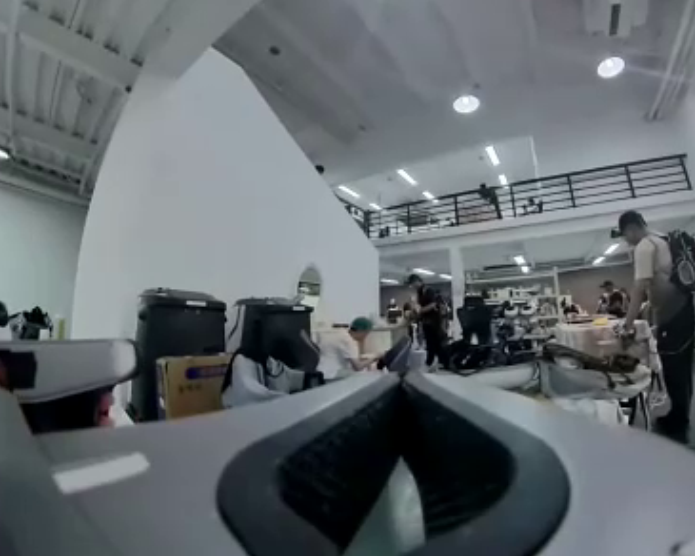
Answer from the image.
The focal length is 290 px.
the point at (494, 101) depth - 521 cm.
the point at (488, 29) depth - 365 cm.
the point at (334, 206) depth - 425 cm.
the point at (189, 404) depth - 158 cm.
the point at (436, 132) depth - 638 cm.
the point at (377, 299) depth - 512 cm.
